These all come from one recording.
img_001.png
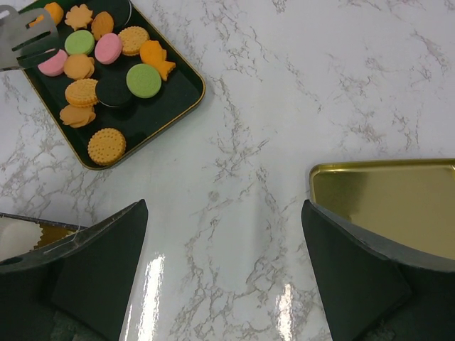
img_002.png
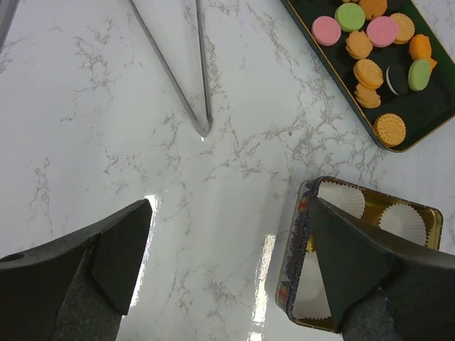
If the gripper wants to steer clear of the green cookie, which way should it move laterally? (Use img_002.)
Left.

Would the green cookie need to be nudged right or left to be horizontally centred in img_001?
Right.

